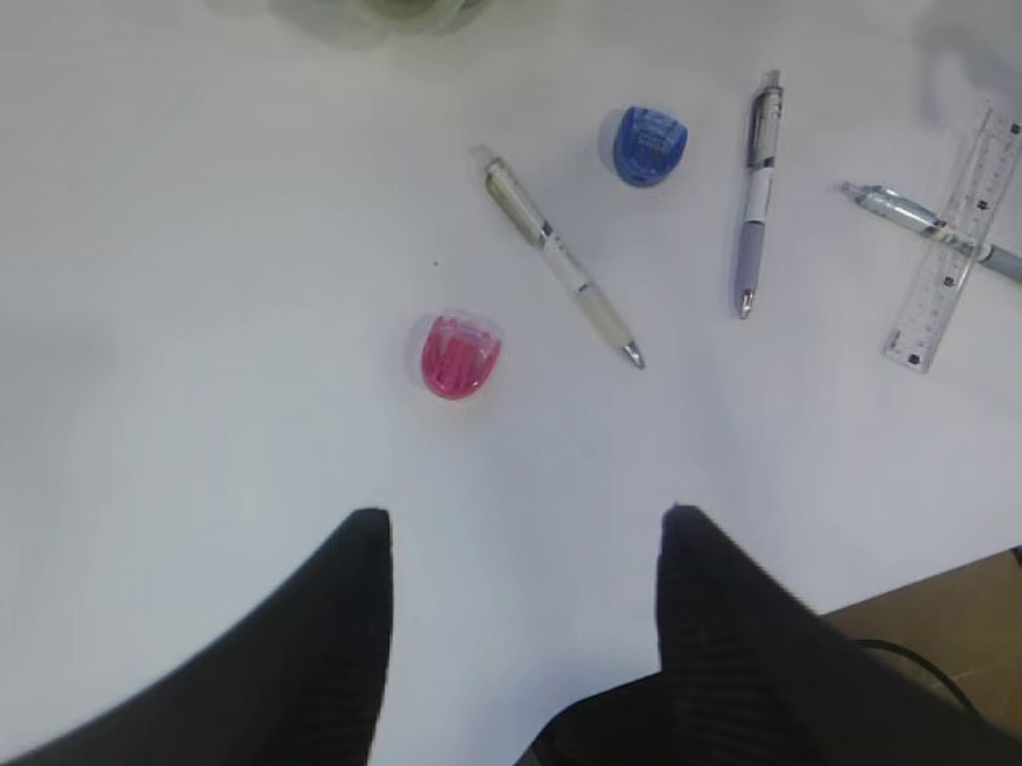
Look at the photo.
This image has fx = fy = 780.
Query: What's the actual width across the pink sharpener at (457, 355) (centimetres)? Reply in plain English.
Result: Measured across, the pink sharpener at (457, 355) comes to 4.0 centimetres.
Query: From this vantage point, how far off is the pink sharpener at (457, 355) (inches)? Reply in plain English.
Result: The pink sharpener at (457, 355) appears at a camera distance of 15.8 inches.
